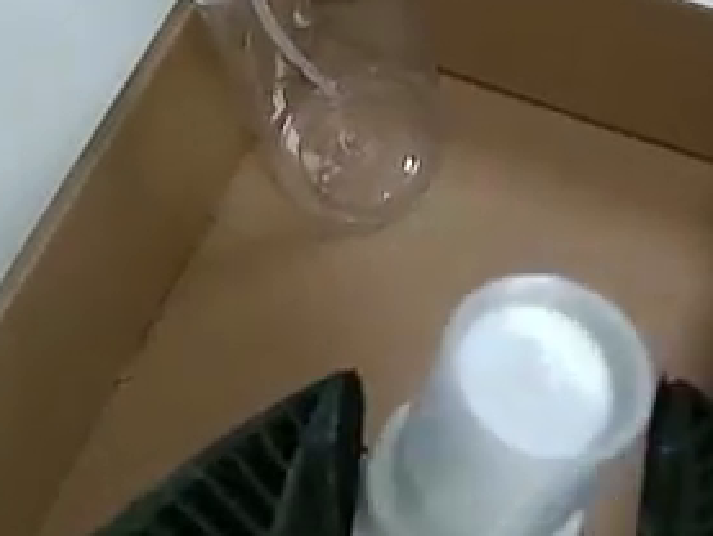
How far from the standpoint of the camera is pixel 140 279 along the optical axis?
0.256 m

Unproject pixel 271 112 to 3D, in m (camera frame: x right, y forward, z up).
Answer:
(-0.017, 0.233, 0.031)

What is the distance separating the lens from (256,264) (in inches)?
10.66

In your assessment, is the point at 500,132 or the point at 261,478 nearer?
the point at 261,478

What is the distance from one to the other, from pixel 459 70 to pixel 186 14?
7.1 cm

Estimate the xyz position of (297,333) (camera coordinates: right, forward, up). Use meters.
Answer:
(-0.013, 0.262, -0.015)

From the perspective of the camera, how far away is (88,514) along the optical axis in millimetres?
251

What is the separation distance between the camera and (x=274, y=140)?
0.804 feet

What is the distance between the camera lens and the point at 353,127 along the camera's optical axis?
239mm

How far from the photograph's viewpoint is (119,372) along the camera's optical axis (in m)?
0.261

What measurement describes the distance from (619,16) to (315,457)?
0.470 feet

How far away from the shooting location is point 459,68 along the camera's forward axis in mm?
276

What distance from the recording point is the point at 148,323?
0.872 feet

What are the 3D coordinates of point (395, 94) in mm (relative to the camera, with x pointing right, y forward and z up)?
(8, 239, 36)

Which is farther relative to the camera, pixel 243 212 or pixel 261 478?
pixel 243 212

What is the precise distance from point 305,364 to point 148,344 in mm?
37

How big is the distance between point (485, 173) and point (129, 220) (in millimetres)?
82

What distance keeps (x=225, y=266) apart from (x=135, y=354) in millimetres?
28

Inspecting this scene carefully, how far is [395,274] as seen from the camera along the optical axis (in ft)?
0.866

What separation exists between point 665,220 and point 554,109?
38mm
